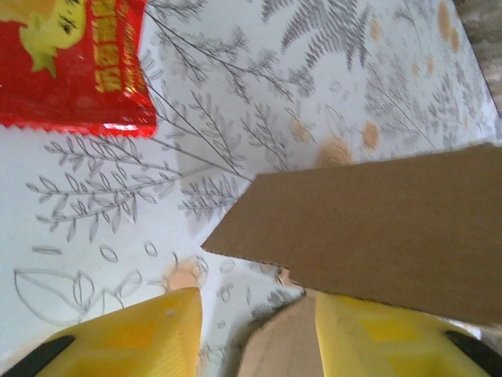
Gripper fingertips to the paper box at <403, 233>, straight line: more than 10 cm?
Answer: no
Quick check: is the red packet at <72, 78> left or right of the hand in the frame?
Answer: left
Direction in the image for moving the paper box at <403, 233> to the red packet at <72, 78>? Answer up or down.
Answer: up
